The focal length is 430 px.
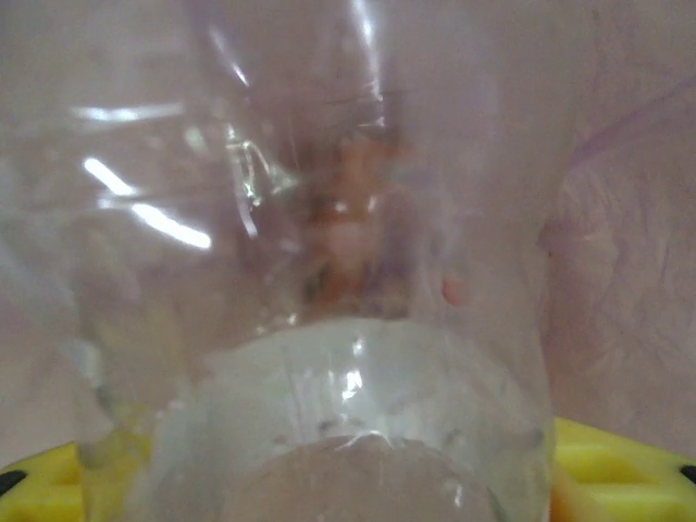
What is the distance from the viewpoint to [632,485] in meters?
0.058

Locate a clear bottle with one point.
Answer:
(327, 273)

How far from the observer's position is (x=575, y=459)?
0.065 m

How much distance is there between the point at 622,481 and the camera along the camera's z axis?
0.061 m

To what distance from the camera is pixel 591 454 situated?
6.7 cm

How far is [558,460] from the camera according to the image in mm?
65

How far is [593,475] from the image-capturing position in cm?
6.3

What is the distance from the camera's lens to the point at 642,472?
0.201 ft
